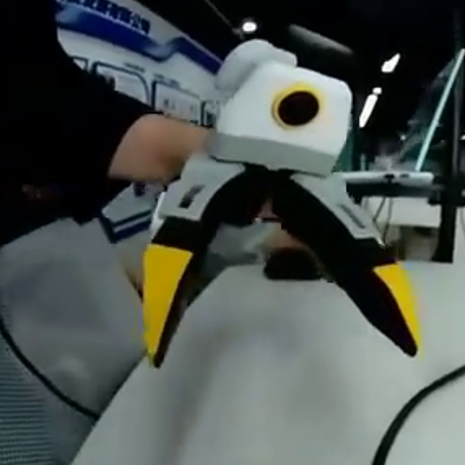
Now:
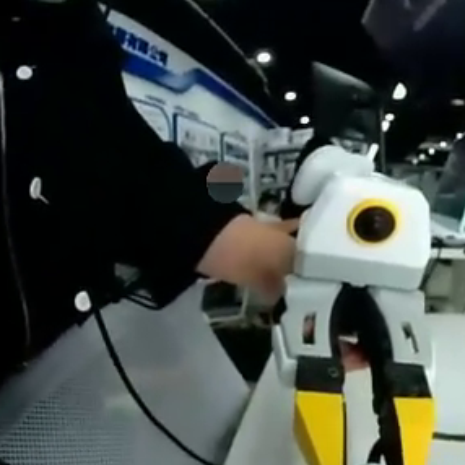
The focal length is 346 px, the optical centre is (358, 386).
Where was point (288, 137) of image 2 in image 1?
hidden
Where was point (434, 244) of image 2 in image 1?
[388, 187]
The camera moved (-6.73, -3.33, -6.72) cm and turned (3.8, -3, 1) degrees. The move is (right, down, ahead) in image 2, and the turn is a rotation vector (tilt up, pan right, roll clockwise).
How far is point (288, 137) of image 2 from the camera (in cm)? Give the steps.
Match in image 1: hidden, so can't triangulate
Estimated depth ≈ 376.3 cm
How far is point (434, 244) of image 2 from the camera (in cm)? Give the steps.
Match in image 1: (388, 187)
Lens distortion: too large to triangulate
Estimated depth ≈ 56.7 cm
